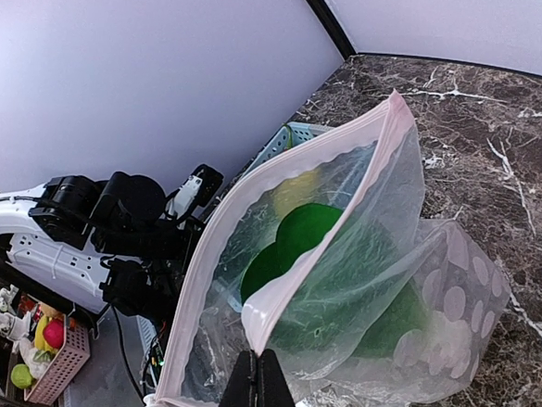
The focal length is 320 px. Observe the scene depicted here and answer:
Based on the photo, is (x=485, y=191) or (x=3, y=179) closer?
(x=485, y=191)

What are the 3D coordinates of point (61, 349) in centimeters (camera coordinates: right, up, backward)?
(-49.7, -35.3, -58.8)

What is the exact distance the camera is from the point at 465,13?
1.399 feet

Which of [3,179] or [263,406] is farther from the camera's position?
[3,179]

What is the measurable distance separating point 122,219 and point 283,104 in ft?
1.85

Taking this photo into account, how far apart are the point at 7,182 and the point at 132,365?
47.2 centimetres

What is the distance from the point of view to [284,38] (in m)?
0.72

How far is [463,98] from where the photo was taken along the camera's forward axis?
1.495ft

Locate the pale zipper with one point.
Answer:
(283, 177)

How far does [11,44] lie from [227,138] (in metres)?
0.54

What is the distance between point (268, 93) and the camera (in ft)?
2.46

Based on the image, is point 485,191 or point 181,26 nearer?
point 485,191

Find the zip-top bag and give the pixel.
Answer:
[404,286]

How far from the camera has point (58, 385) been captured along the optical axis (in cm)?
61.3

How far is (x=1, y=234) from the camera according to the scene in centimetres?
39.0

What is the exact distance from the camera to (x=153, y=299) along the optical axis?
542 mm

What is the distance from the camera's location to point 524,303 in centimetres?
25.1

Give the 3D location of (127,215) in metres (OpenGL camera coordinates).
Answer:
(-0.152, -0.013, -0.314)

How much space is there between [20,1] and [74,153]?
0.35m
